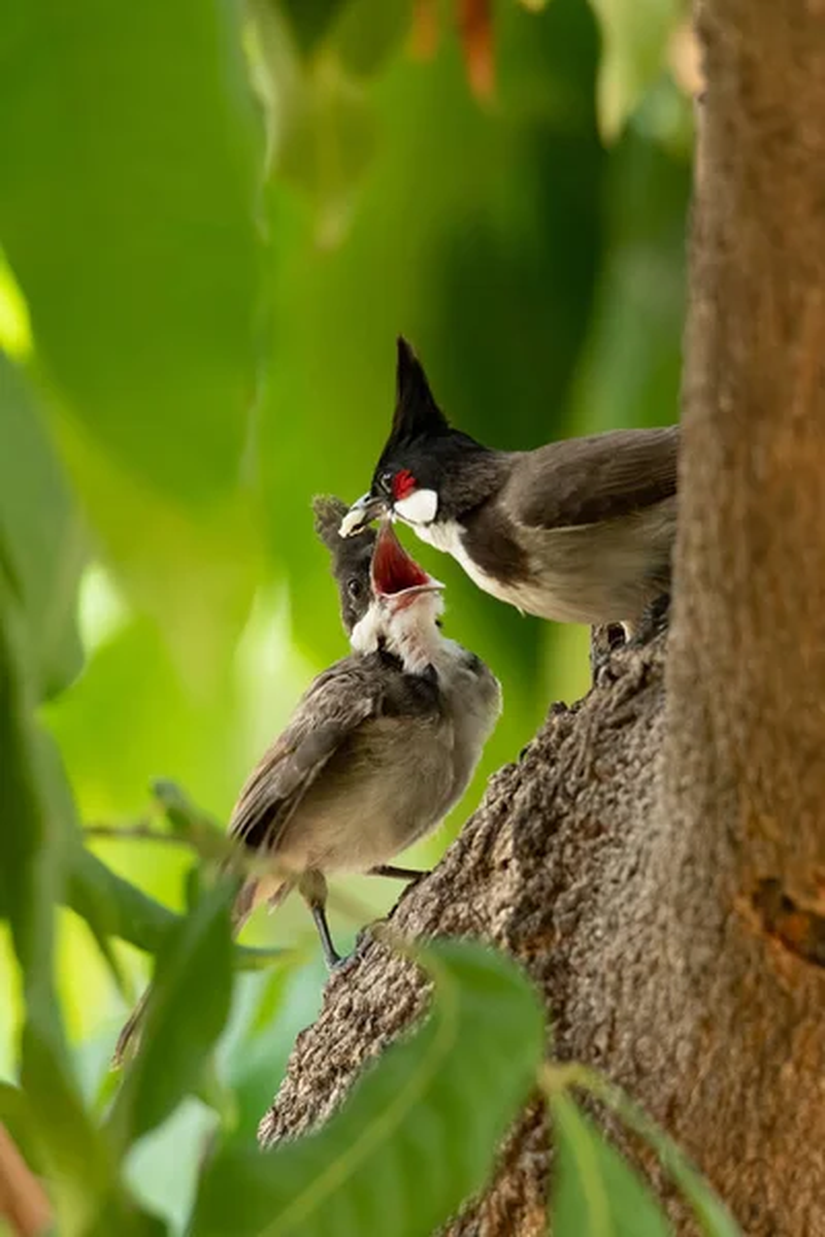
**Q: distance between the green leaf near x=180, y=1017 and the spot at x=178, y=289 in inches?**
7.1

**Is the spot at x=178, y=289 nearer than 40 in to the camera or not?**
yes

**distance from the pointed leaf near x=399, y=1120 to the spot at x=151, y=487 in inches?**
6.9

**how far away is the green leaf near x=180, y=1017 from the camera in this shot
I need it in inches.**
24.9

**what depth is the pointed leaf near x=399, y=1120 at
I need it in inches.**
25.4

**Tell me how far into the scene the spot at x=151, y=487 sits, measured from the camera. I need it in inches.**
23.6

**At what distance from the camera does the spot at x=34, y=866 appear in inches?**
23.5

